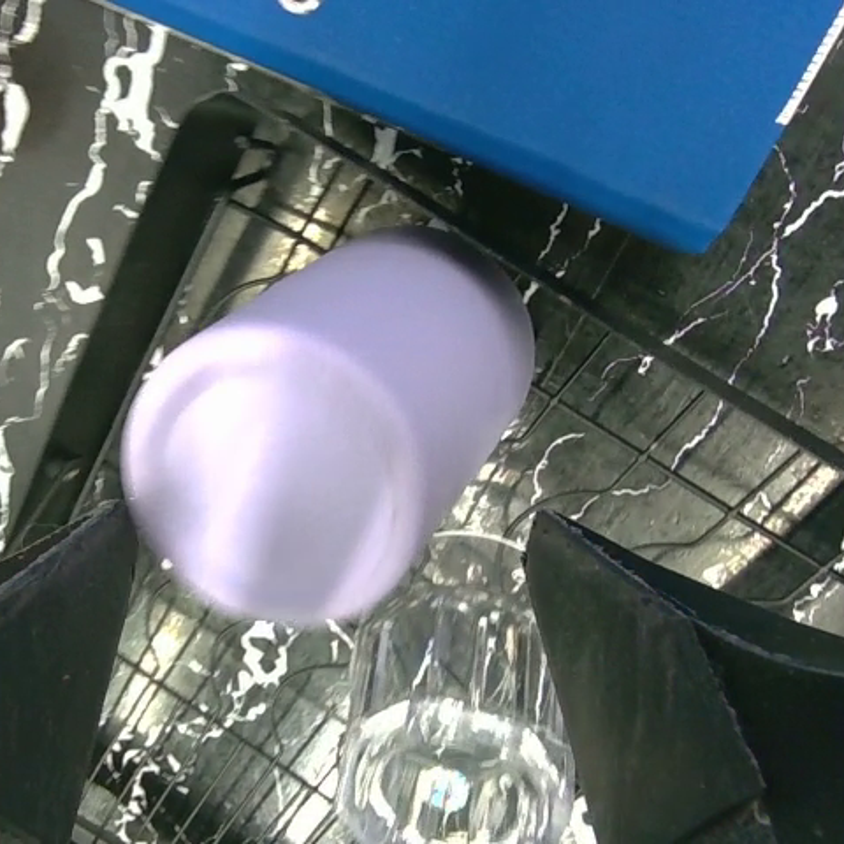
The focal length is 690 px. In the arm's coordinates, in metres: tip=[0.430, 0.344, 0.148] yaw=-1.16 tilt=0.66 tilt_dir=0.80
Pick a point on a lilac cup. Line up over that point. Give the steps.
Lilac cup: at (317, 449)
Spot straight below the gripper: (323, 519)
Error right in the image ~ 0.007 m
Error up in the image ~ 0.023 m
Image right, in the arm's axes = (cos(yaw), sin(yaw)) = (cos(-1.16), sin(-1.16)) = (0.399, -0.917)
Image up, in the arm's axes = (-sin(yaw), cos(yaw)) = (0.917, 0.399)
Move = error right * image right + error up * image up = 0.007 * (0.399, -0.917) + 0.023 * (0.917, 0.399) = (0.024, 0.003) m
Goal = tip + move = (0.430, 0.344) + (0.024, 0.003) = (0.454, 0.347) m
Length of the move = sqrt(0.024**2 + 0.003**2) = 0.024 m
Lined up before the move (within 0.02 m)? 0.024 >= 0.02, so no
